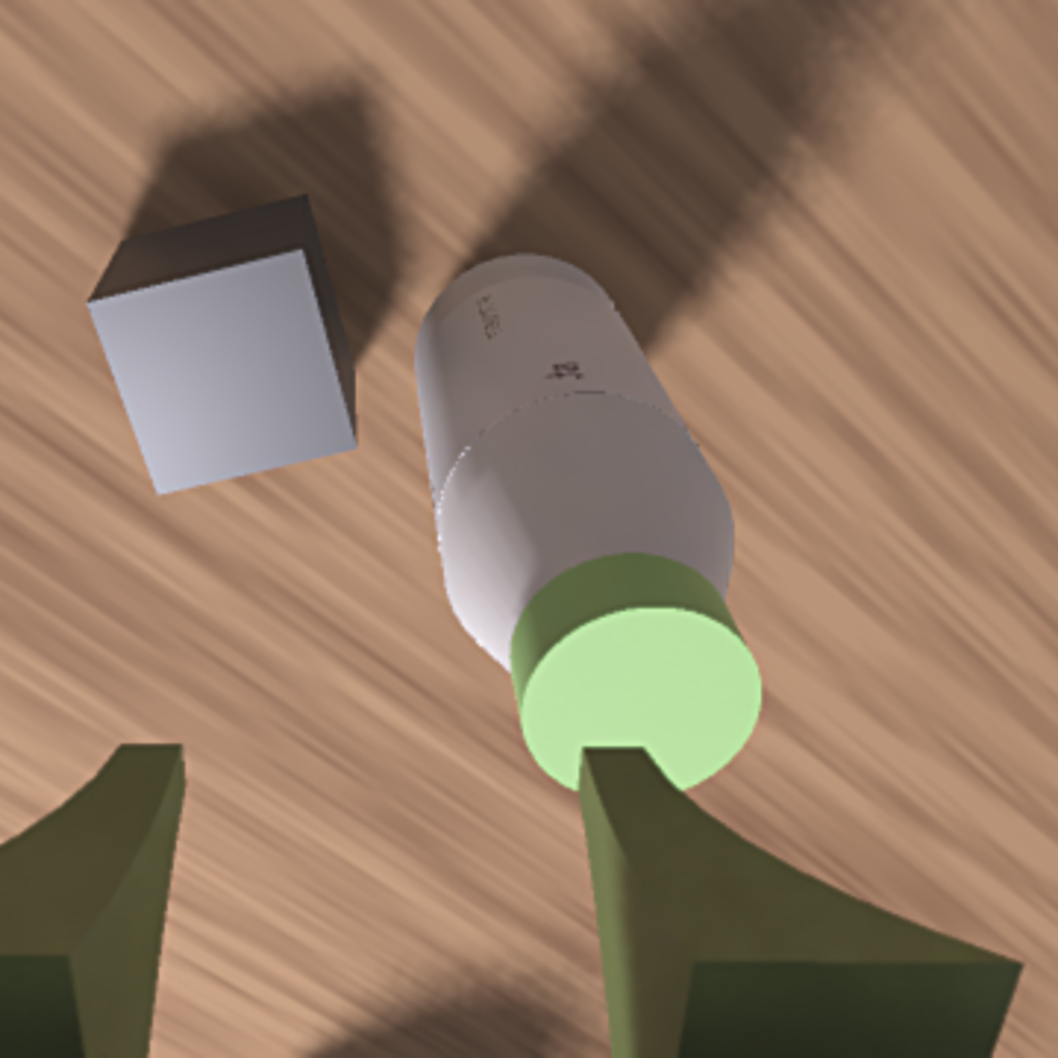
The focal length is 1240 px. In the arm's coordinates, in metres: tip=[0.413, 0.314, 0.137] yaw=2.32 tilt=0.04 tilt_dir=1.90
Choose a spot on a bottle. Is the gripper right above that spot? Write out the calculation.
Bottle: at (580, 524)
Going straight down, the gripper lands at: (360, 301)
Error right in the image ≈ 0.028 m
Error up in the image ≈ 0.002 m
Image right, in the arm's axes = (cos(yaw), sin(yaw)) = (cos(2.32), sin(2.32)) = (-0.681, 0.732)
Image up, in the arm's axes = (-sin(yaw), cos(yaw)) = (-0.732, -0.681)
Move = error right · image right + error up · image up = 0.028 · (-0.681, 0.732) + 0.002 · (-0.732, -0.681) = (-0.021, 0.019) m
New position = tip + move = (0.413, 0.314) + (-0.021, 0.019) = (0.392, 0.333) m
Length of the move = √((-0.021)² + 0.019²) = 0.028 m
Lined up (within 0.02 m)? 0.028 ≥ 0.02, so no
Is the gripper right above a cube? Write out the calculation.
Cube: at (227, 345)
Going straight down, the gripper lands at: (360, 301)
Error right in the image ≈ -0.024 m
Error up in the image ≈ 0.006 m, ignoring height (the point only appears below the landing spot because of the viewpoint)
Image right, in the arm's axes = (cos(yaw), sin(yaw)) = (cos(2.32), sin(2.32)) = (-0.681, 0.732)
Image up, in the arm's axes = (-sin(yaw), cos(yaw)) = (-0.732, -0.681)
Move = error right · image right + error up · image up = -0.024 · (-0.681, 0.732) + 0.006 · (-0.732, -0.681) = (0.012, -0.022) m
New position = tip + move = (0.413, 0.314) + (0.012, -0.022) = (0.425, 0.292) m
Length of the move = √(0.012² + (-0.022)²) = 0.025 m
Lined up (within 0.02 m)? 0.025 ≥ 0.02, so no
